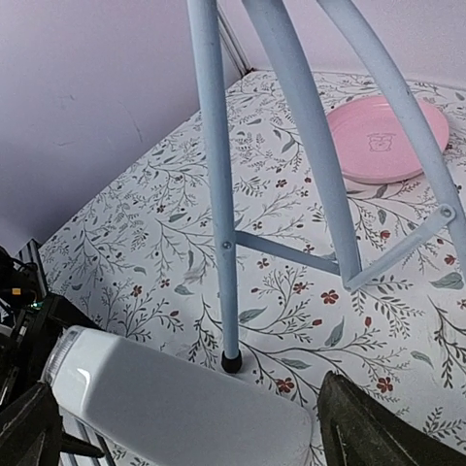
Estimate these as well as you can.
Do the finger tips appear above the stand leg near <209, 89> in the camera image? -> no
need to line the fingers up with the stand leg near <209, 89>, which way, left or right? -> right
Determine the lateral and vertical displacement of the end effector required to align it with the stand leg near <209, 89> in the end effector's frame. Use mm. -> right 10, then up 85
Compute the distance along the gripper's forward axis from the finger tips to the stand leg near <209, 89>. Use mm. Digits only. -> 100
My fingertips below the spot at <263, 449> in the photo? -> no
